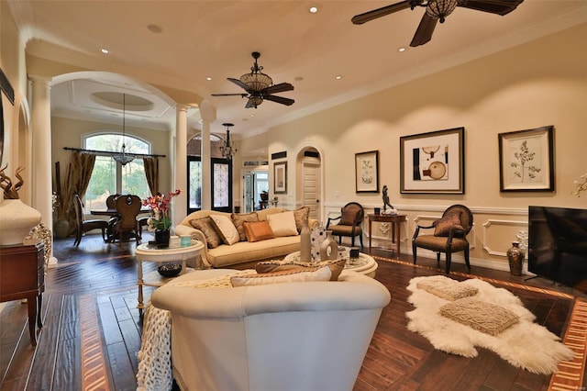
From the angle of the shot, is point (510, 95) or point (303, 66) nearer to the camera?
point (510, 95)

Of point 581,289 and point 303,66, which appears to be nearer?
point 581,289

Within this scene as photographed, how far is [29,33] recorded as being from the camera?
12.2ft

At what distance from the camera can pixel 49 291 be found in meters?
3.26

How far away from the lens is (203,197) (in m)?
5.59

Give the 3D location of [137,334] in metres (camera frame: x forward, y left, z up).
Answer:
(2.26, 1.26, -1.12)

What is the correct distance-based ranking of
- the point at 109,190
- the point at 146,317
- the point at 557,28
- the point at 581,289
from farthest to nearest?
the point at 109,190 > the point at 557,28 > the point at 581,289 > the point at 146,317

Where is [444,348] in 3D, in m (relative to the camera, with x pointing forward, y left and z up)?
(2.03, -1.09, -1.11)

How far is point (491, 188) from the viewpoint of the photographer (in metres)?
4.10

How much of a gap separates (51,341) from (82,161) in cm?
705

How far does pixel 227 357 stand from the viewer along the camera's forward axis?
3.52 feet

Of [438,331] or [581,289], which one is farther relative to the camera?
[581,289]

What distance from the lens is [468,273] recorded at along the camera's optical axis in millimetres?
3830

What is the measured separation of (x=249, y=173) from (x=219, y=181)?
117cm

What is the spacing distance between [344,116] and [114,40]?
14.0 ft

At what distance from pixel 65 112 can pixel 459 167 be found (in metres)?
9.40

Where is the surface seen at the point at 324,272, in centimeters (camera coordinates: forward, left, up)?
(119, -13, -33)

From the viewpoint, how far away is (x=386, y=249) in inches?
212

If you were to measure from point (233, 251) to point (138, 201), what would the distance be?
368 cm

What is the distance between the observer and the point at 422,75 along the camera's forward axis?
4832 millimetres

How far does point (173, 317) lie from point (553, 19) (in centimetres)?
516

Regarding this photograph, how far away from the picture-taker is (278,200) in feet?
26.1

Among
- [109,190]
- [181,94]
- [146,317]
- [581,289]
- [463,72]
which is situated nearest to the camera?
[146,317]
